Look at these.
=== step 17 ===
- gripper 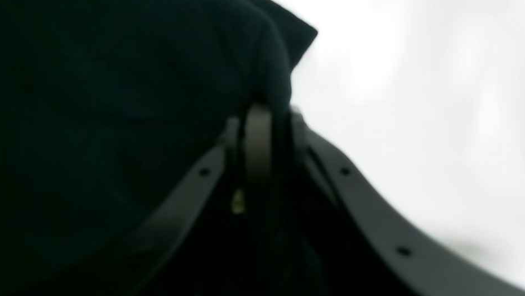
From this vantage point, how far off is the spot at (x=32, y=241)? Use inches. 5.6
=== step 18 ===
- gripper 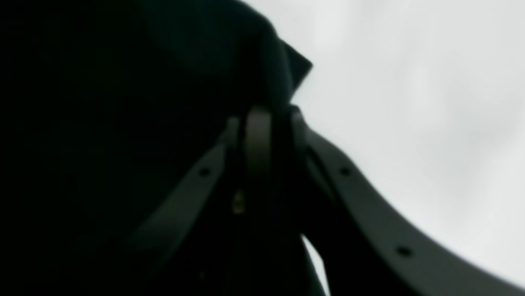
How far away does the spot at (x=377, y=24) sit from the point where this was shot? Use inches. 6.7
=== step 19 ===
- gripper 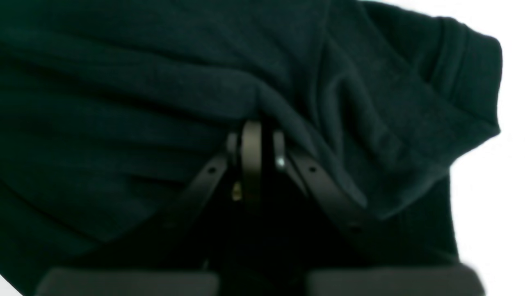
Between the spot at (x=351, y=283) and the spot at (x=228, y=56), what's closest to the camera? spot at (x=351, y=283)
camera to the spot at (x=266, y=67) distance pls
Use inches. 4.6
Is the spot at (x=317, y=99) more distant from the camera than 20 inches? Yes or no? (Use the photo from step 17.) No
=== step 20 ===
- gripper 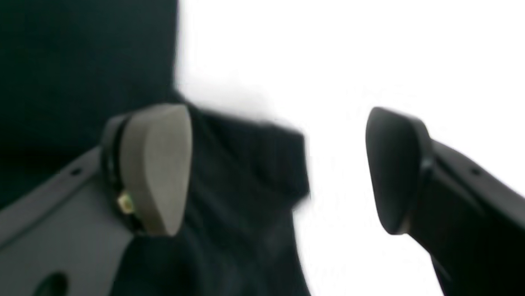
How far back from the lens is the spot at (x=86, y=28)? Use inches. 6.4
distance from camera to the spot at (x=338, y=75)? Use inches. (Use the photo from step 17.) 6.0
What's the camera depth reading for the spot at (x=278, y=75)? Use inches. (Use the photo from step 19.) 4.6
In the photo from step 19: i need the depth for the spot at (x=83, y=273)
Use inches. 1.5
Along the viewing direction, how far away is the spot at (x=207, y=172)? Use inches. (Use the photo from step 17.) 3.4
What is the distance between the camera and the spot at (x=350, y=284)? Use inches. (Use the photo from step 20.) 7.7
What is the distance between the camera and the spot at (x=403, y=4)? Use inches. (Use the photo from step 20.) 7.0
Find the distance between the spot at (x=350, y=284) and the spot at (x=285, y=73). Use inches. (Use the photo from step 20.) 5.5
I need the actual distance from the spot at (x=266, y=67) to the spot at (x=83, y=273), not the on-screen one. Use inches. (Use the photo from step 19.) 4.2
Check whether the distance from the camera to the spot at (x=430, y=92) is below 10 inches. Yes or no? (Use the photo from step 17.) Yes
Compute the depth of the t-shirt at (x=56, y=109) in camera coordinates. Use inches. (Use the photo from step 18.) 5.8
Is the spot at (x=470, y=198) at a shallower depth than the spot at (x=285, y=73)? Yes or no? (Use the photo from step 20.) Yes
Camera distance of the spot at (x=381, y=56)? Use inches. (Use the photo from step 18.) 6.6
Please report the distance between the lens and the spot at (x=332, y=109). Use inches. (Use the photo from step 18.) 6.7
